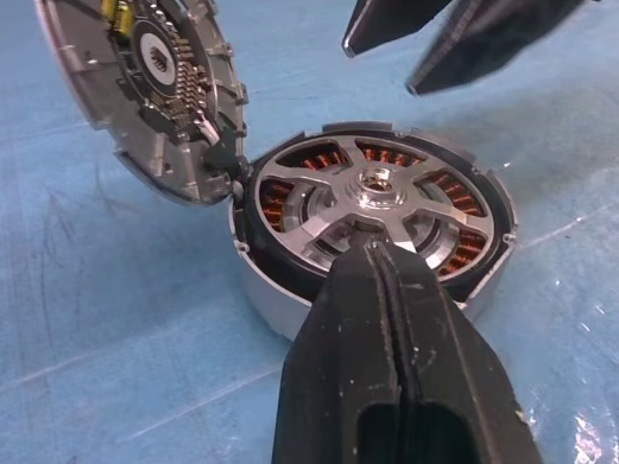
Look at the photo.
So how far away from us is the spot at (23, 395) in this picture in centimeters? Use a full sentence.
Along the camera's viewing axis, the spot at (23, 395) is 14.1 centimeters out.

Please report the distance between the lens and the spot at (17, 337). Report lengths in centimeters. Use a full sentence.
Measured from the camera, the spot at (17, 337) is 15.5 centimeters away.

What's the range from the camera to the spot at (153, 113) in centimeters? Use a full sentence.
The distance from the camera to the spot at (153, 113) comes out to 13.2 centimeters.

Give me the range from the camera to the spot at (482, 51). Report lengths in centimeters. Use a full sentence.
The distance between the lens and the spot at (482, 51) is 12.4 centimeters.

